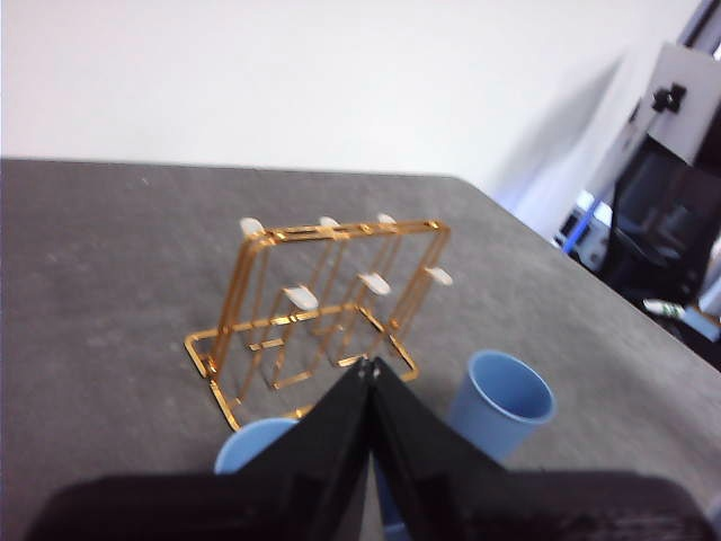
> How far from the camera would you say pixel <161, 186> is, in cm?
Somewhere near 72.1 cm.
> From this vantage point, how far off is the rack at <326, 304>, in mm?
It's 639 mm away.
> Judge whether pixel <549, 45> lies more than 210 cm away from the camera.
No
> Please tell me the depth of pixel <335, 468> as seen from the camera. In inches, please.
Maybe 3.2 in.
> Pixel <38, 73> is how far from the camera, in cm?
I'd estimate 61.9 cm.
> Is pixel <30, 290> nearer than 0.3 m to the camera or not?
No
